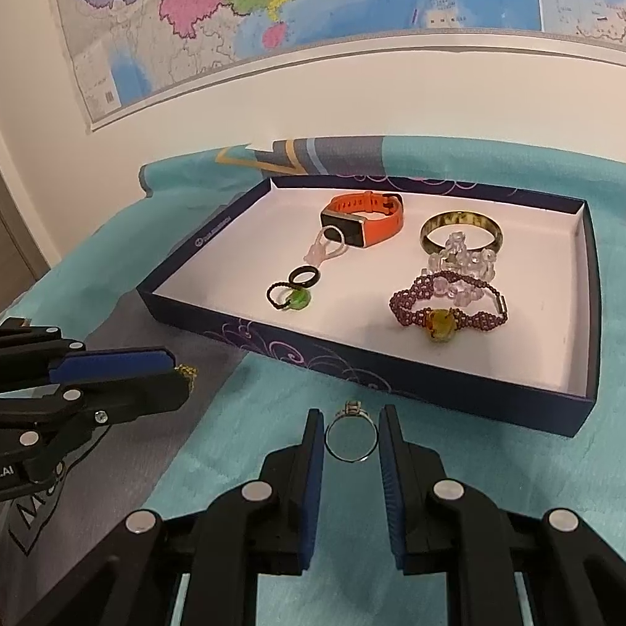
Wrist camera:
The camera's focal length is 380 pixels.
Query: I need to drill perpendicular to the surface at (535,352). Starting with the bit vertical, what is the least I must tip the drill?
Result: 1 deg
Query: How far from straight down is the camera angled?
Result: 49 deg
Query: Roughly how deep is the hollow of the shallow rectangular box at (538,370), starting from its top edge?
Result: 1.2 in
